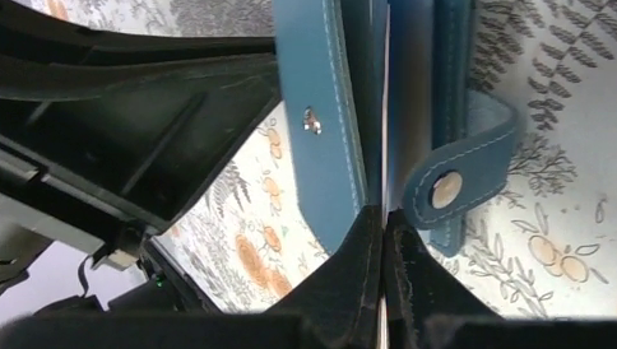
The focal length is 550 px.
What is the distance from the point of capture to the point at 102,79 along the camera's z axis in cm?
19.8

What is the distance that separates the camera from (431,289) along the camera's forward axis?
86 millimetres

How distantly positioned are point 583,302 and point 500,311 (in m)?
0.037

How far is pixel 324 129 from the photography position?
164 millimetres

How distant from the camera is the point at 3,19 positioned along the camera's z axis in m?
0.211

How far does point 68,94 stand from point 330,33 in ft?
0.325

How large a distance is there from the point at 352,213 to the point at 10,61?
0.126m

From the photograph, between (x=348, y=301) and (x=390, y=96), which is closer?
(x=348, y=301)

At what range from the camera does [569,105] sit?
12.4 centimetres

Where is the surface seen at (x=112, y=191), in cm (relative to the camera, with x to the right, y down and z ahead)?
(-7.0, 0.6, 21.2)

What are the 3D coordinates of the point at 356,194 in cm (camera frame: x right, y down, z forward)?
(1.4, 0.6, 15.9)

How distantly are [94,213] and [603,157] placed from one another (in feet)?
0.584

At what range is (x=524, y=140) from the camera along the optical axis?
0.461ft

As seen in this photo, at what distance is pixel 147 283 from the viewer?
0.603 metres

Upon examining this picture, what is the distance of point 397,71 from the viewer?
0.472 feet

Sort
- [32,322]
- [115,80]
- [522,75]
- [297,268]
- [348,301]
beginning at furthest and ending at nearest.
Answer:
[297,268]
[115,80]
[522,75]
[348,301]
[32,322]

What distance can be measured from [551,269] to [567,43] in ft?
0.221

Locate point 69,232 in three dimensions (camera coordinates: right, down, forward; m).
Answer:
(-0.084, 0.021, 0.213)

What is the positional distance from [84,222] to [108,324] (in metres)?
0.192

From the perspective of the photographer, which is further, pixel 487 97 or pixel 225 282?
pixel 225 282

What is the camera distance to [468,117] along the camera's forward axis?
0.491 feet

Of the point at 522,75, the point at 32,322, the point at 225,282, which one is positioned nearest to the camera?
the point at 32,322

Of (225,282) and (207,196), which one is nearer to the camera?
(207,196)
